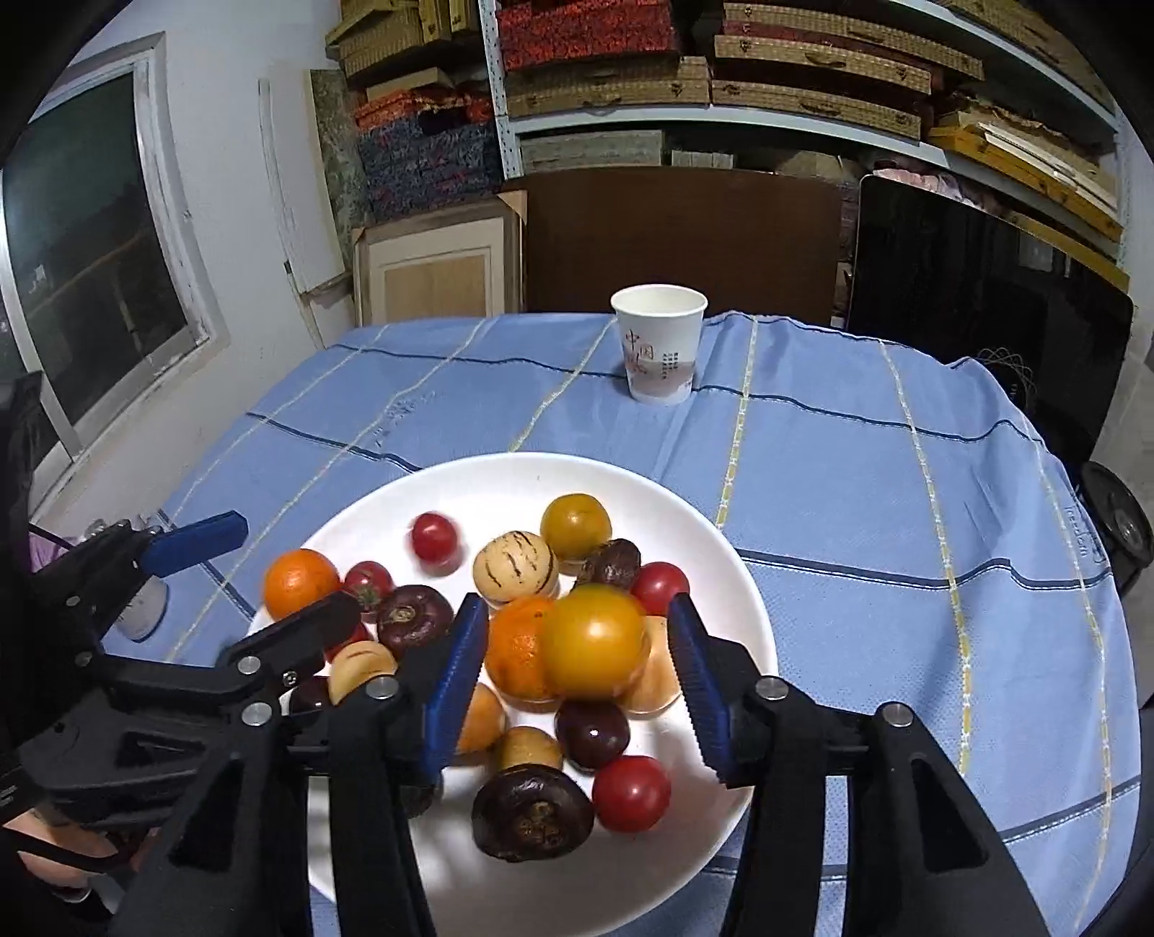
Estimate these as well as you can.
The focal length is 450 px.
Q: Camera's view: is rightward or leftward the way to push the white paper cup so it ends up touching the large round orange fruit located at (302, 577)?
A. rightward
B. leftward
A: B
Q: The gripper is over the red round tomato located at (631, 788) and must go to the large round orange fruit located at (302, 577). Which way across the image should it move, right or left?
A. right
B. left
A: B
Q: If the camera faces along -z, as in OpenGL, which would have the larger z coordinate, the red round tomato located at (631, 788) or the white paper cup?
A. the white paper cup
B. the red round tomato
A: B
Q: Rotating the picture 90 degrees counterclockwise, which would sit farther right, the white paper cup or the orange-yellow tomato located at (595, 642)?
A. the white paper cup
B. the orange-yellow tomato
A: B
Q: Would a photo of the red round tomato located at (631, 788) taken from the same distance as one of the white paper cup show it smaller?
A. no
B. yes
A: B
